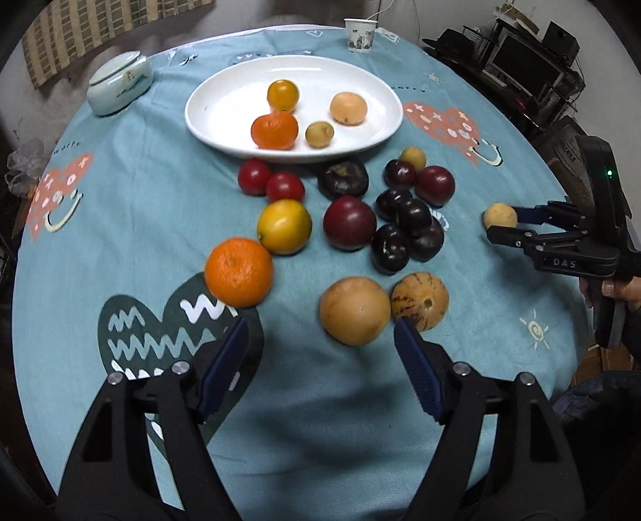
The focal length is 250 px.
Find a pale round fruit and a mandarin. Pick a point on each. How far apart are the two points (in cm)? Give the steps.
Pale round fruit: pixel (355, 310), depth ≈ 14.1 cm
Mandarin: pixel (239, 268), depth ≈ 14.1 cm
Difference across the image ≈ 7.3 cm
Depth difference = 14.1 − 14.1 = 0.0 cm
Total distance = √(difference across the image² + depth difference²) = √(7.3² + 0.0²) = 7.3 cm
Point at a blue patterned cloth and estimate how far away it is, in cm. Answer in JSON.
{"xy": [330, 435], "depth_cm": 12.8}
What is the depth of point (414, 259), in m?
0.195
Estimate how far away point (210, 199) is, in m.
0.197
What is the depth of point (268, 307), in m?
0.164
